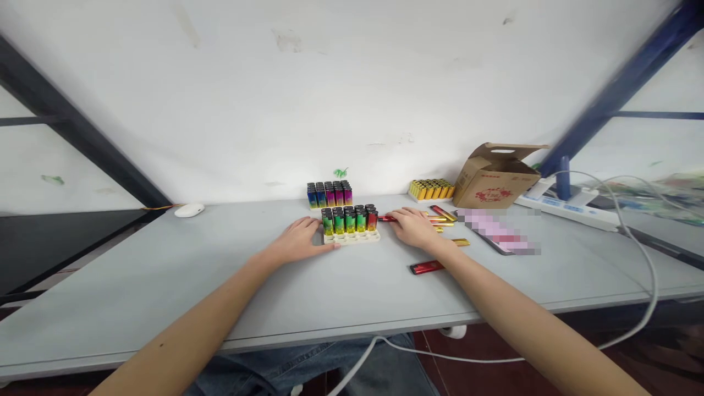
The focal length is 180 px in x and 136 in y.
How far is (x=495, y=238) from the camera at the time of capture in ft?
1.21

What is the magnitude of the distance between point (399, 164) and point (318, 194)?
0.25 meters

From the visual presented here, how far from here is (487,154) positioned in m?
0.43

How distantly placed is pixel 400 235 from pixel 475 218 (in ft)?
0.99

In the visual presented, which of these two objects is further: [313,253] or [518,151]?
[518,151]

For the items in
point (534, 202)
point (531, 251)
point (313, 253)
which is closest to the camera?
point (313, 253)

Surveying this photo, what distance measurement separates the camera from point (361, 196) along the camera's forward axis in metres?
0.56

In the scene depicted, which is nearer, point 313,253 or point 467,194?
point 313,253

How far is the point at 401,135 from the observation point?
1.461 ft

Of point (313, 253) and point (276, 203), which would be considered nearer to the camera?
point (313, 253)

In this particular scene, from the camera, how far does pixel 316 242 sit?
38.0 centimetres

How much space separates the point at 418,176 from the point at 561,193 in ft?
1.37

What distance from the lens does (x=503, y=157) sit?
1.440 ft

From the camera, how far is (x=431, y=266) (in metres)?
0.31

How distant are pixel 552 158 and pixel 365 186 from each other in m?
0.56

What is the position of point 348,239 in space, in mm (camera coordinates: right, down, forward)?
(-14, 114, 367)

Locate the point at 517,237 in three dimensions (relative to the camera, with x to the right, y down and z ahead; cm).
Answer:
(32.7, 10.4, 35.4)

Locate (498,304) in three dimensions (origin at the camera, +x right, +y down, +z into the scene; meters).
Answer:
(0.181, 0.178, 0.222)

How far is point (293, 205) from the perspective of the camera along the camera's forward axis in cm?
49.4

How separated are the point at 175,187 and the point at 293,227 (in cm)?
44.0

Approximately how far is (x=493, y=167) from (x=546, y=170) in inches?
8.96

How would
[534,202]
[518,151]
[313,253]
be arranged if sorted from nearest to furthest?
[313,253], [518,151], [534,202]

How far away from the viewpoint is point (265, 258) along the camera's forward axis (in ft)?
0.89
